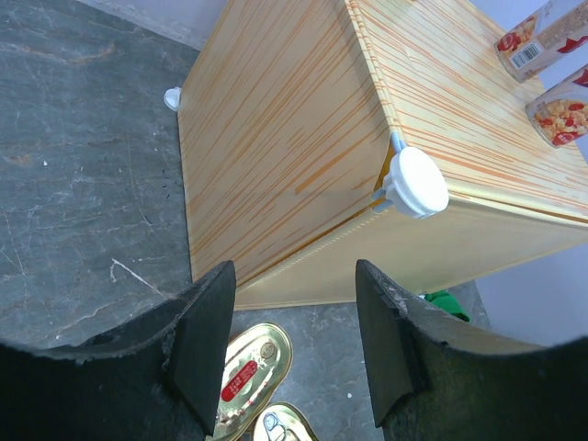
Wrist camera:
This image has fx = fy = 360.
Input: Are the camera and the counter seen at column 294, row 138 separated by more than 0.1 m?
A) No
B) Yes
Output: B) Yes
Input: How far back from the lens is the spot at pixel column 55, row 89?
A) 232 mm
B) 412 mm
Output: B) 412 mm
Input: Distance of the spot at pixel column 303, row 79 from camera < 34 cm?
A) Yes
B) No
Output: A) Yes
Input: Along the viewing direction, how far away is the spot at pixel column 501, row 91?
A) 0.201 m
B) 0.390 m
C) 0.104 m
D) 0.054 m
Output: B) 0.390 m
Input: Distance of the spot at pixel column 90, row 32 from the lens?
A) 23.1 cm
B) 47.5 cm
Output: B) 47.5 cm
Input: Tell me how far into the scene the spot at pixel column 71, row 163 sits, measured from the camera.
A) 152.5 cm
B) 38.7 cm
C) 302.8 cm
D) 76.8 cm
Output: B) 38.7 cm
